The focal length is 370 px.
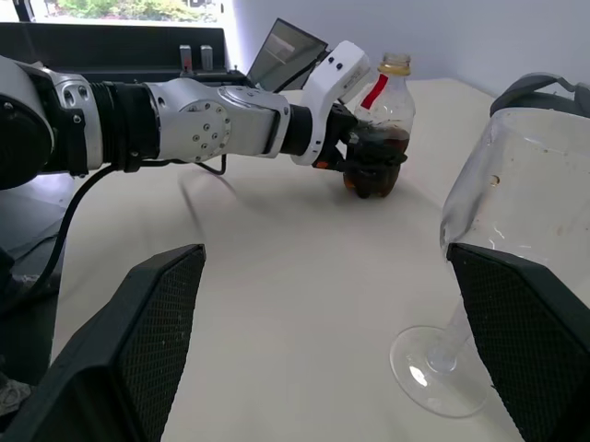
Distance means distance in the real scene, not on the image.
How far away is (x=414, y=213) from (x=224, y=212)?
0.671ft

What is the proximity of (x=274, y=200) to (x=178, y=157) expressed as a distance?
12.7cm

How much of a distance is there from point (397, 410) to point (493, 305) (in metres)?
0.180

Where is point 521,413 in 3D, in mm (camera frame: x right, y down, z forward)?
(47, 40, 74)

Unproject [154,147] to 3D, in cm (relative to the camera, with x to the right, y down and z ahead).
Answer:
(-10.9, -5.7, 28.6)

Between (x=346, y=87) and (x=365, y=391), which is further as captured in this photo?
(x=346, y=87)

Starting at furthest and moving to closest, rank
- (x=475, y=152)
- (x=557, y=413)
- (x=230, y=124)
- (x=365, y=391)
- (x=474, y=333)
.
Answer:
1. (x=230, y=124)
2. (x=365, y=391)
3. (x=475, y=152)
4. (x=474, y=333)
5. (x=557, y=413)

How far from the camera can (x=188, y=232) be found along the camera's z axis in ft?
1.160

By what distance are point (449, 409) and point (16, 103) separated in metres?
0.321

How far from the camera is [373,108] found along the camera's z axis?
0.367 metres

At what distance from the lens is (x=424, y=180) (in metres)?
0.448

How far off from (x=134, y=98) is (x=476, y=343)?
27.3 cm

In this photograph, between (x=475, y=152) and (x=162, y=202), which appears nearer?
(x=475, y=152)

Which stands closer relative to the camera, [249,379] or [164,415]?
[164,415]

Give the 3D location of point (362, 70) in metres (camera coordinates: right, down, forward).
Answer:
(0.063, -0.134, 0.326)

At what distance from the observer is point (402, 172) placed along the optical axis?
46.1 centimetres

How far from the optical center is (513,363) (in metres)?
0.076

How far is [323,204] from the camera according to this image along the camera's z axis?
401 millimetres

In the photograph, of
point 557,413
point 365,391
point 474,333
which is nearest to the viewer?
point 557,413

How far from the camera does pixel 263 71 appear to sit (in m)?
0.937

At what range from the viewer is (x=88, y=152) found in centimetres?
26.3

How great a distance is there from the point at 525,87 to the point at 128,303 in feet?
2.060

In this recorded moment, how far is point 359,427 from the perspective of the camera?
220 mm
